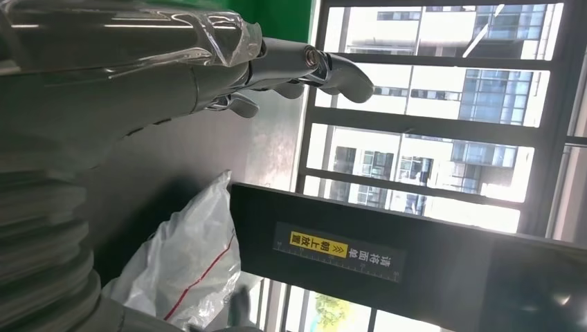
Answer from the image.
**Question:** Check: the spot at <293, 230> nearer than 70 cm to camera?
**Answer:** Yes

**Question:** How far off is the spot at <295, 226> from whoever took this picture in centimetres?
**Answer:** About 42.8 cm

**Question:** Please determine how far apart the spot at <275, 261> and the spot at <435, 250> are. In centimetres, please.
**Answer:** About 21.8 cm

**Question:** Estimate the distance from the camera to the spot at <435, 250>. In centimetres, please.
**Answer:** About 37.0 cm

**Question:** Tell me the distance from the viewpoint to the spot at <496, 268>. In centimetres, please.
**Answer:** About 34.8 cm

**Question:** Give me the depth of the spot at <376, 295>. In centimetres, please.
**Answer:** About 38.8 cm

